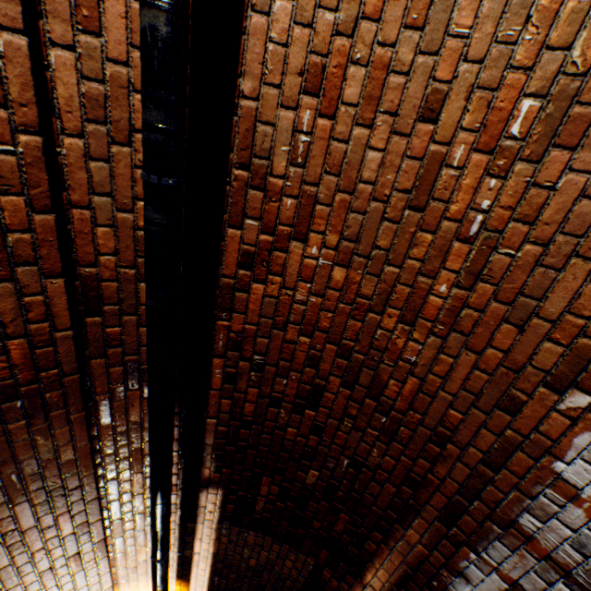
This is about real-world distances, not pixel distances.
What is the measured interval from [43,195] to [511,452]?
8.66ft

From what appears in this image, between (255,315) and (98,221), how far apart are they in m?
1.00

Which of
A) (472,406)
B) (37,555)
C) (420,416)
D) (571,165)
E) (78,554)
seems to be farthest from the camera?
(78,554)

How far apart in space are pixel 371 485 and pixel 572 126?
2476 millimetres

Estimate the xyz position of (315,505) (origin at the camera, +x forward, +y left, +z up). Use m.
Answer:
(2.66, -0.18, -1.89)

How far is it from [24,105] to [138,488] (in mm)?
2867

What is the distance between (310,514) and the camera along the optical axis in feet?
8.98

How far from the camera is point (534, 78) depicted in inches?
47.1

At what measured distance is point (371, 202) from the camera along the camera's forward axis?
1564mm

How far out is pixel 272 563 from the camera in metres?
3.28

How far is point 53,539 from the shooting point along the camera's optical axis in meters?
2.22

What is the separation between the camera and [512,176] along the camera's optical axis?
132cm

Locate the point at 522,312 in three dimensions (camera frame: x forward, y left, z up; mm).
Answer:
(1457, -1118, -84)

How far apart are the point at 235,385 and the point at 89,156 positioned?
1651 millimetres

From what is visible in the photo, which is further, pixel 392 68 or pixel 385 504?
pixel 385 504

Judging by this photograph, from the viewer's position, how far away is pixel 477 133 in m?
1.32

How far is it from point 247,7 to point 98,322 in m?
1.75

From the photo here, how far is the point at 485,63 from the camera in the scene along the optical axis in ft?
4.05

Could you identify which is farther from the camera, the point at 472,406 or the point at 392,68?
the point at 472,406

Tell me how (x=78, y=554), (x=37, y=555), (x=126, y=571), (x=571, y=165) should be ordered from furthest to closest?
(x=126, y=571) > (x=78, y=554) > (x=37, y=555) > (x=571, y=165)

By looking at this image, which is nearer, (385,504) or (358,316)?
(358,316)

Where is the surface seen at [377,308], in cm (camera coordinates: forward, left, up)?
(179, -49, -8)

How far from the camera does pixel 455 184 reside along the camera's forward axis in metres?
1.42
